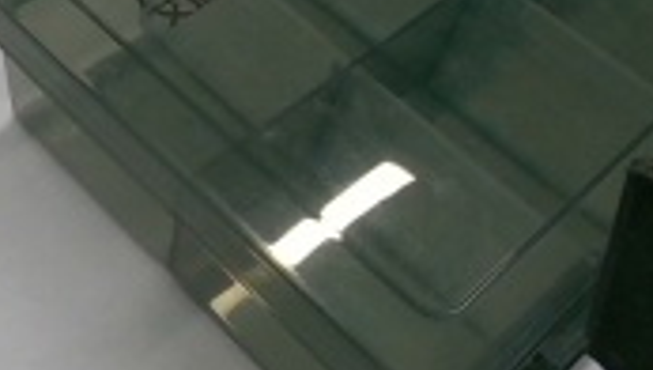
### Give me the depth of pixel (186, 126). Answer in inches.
The range from the camera to pixel (186, 126) is 6.4 inches.

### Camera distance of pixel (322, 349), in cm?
The z-distance from the camera to pixel (322, 349) is 14.8 centimetres.

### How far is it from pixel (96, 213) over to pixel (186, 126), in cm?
The segment joining pixel (96, 213) and pixel (186, 126) has a length of 4.7 centimetres.

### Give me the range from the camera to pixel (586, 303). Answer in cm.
The z-distance from the camera to pixel (586, 303) is 16.3 centimetres.

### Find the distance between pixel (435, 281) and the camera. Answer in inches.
The distance between the lens and pixel (435, 281) is 6.1 inches.

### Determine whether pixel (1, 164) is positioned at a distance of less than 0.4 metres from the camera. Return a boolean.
true

